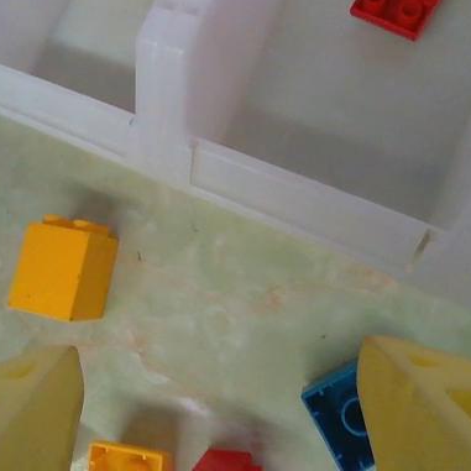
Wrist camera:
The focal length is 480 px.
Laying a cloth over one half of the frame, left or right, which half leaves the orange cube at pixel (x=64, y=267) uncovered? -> Right.
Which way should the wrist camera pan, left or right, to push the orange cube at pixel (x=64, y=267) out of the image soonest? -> Right.
